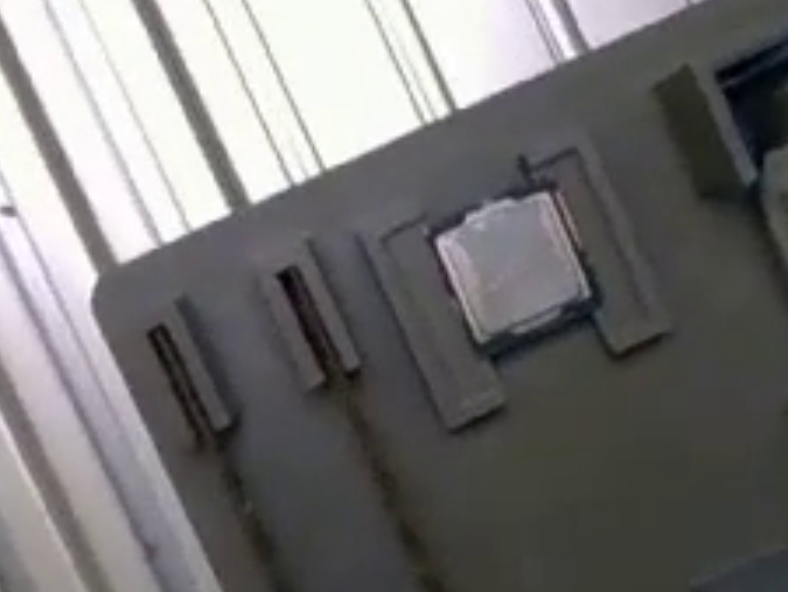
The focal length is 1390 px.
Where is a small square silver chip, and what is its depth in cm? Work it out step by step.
Location: (513, 264)
Opposite edges: (490, 205), (538, 326)
Size in the image = sqrt((538 - 490)^2 + (326 - 205)^2) = 130 px
Physical size ≈ 3.3 cm
Distance = focal length * physical size / size in the image = 1390 * 3.3 / 130 = 35.3 cm
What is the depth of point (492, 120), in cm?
36.4
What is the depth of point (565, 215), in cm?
35.6
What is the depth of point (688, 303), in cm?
36.6
